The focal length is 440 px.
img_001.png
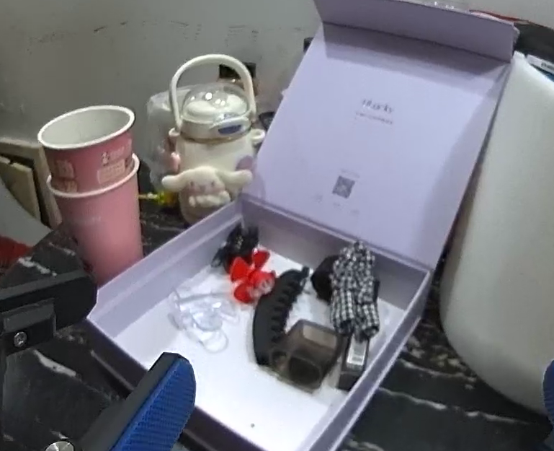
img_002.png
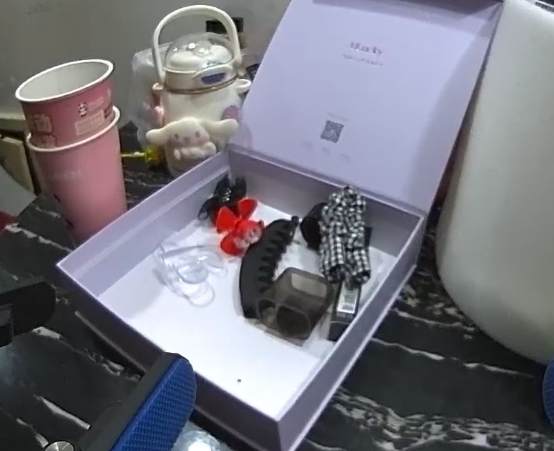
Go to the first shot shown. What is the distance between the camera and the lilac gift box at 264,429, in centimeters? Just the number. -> 31.0
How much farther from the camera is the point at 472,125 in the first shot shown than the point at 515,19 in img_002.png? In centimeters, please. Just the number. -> 11.4
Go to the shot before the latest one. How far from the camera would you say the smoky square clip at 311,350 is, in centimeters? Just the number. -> 33.8
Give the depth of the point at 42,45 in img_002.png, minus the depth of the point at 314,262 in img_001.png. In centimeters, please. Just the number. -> 36.5
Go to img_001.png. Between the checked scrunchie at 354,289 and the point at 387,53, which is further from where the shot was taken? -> point at 387,53
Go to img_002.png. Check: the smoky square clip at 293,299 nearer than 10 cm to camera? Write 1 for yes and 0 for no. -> 0
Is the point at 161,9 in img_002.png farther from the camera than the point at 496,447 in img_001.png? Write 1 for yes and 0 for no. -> 1
